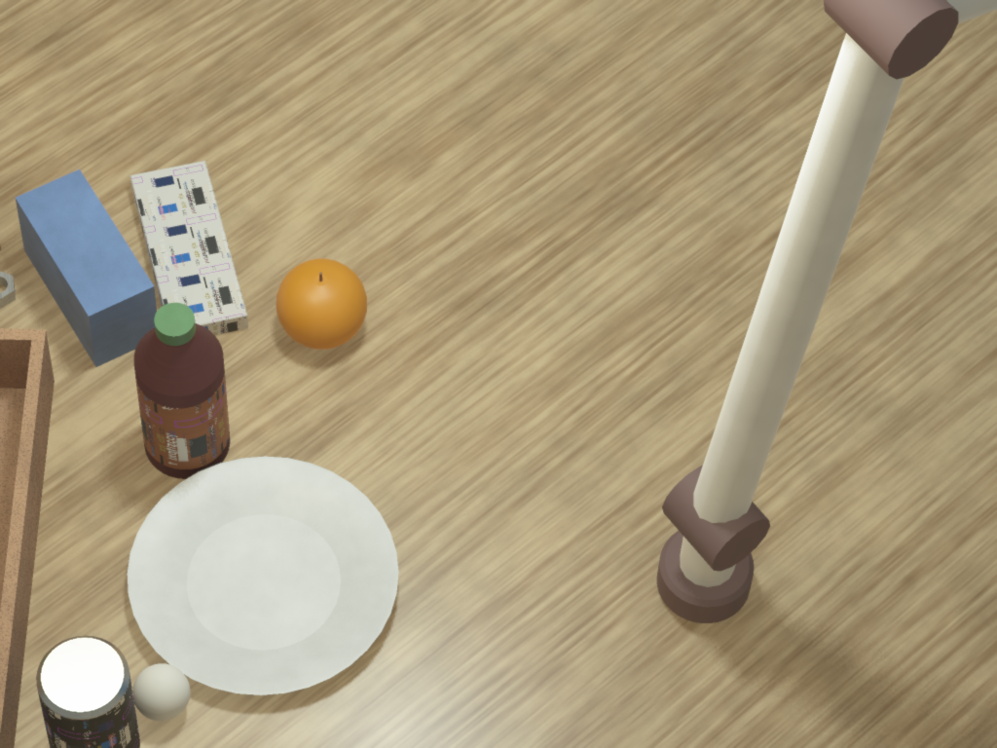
Question: Distance, the ball located at (161, 692) to the bottle located at (182, 393)? (in m) No need to be exact.
Answer: 0.2 metres

Question: Estimate the true distance between the box located at (189, 245) and the can located at (87, 695). (in m) No need to be exact.
Answer: 0.5 metres

Question: From the camera, how far is the can located at (87, 695)? (in m) No need to be exact.
Answer: 2.1 metres

Question: From the camera, how far is the box located at (189, 245)? (in m) No need to be exact.
Answer: 2.5 metres

Question: How far is the point at (671, 362) from the point at (103, 434)? (in m) No need to be exact.
Answer: 0.5 metres

Question: Are the camera and the point at (626, 452) separated by more than 6 metres? True or false?
Answer: False

